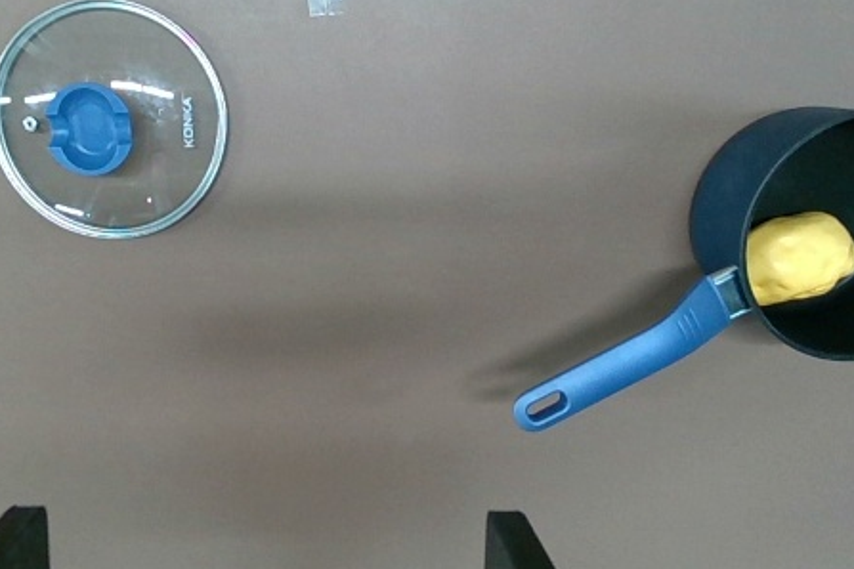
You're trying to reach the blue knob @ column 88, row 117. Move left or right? Should be left.
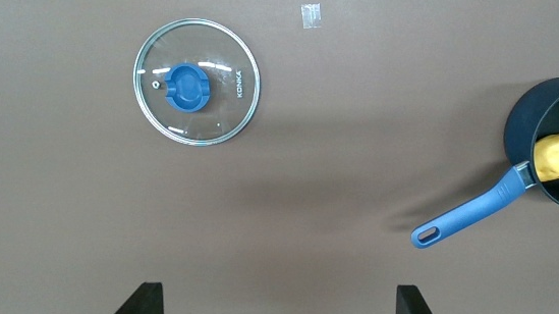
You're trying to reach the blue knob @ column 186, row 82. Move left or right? Should be left.
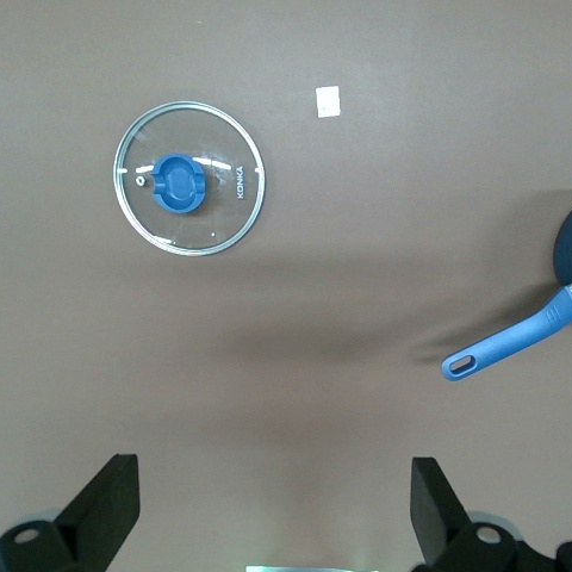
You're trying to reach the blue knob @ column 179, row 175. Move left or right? Should be left.
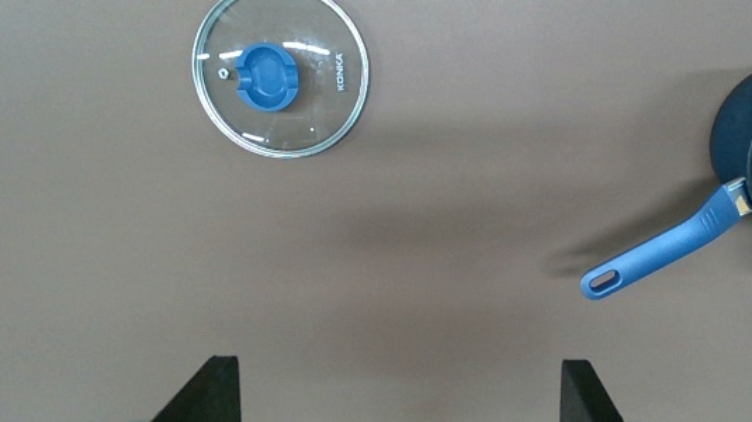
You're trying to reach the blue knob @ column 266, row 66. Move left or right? Should be left.
